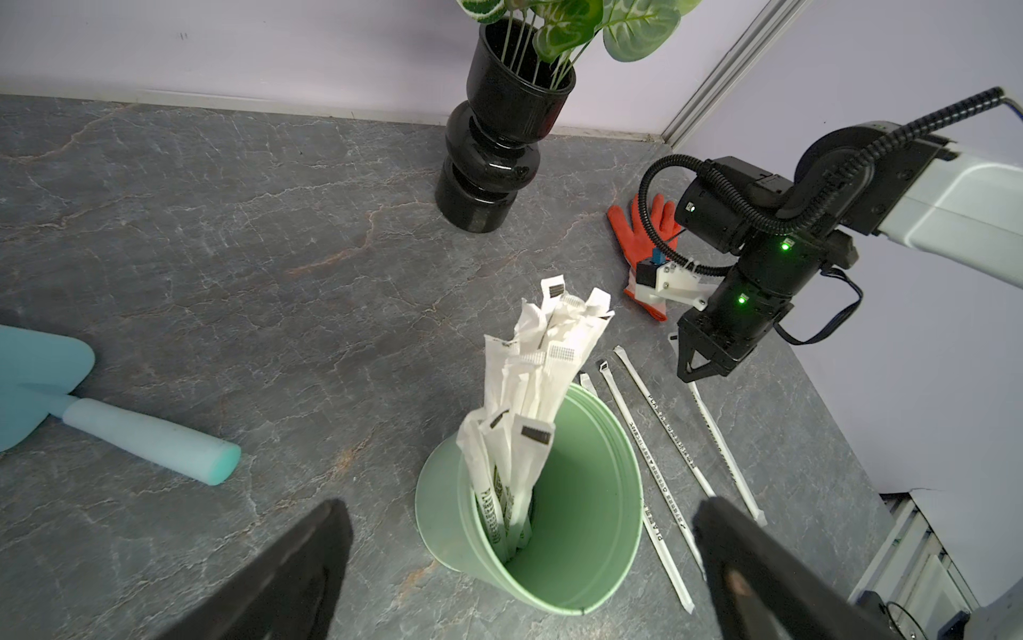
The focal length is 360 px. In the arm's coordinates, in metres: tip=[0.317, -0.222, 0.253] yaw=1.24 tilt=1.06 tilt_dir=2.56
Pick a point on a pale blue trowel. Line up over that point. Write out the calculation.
Pale blue trowel: pixel (193, 456)
Spot straight below the gripper: (396, 535)
Gap right in the image ≈ -0.136 m
Gap up in the image ≈ 0.040 m
Image right, in the arm's axes = (cos(yaw), sin(yaw)) = (cos(1.24), sin(1.24)) = (0.325, 0.946)
Image up, in the arm's axes = (-sin(yaw), cos(yaw)) = (-0.946, 0.325)
Move = gap right × image right + gap up × image up = -0.136 × (0.325, 0.946) + 0.040 × (-0.946, 0.325) = (-0.082, -0.116) m
Goal = tip + move = (0.317, -0.222) + (-0.082, -0.116) = (0.235, -0.338) m
Distance to move = √((-0.082)² + (-0.116)²) = 0.142 m
Lined up before moving (within 0.02 m)? 0.142 ≥ 0.02, so no
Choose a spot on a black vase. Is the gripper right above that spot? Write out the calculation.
Black vase: pixel (506, 116)
Spot straight below the gripper: (396, 535)
Gap right in the image ≈ 0.025 m
Gap up in the image ≈ 0.289 m
Image right, in the arm's axes = (cos(yaw), sin(yaw)) = (cos(1.24), sin(1.24)) = (0.325, 0.946)
Image up, in the arm's axes = (-sin(yaw), cos(yaw)) = (-0.946, 0.325)
Move = gap right × image right + gap up × image up = 0.025 × (0.325, 0.946) + 0.289 × (-0.946, 0.325) = (-0.265, 0.118) m
Goal = tip + move = (0.317, -0.222) + (-0.265, 0.118) = (0.052, -0.104) m
Distance to move = √((-0.265)² + 0.118²) = 0.290 m
Lined up (within 0.02 m)? 0.290 ≥ 0.02, so no
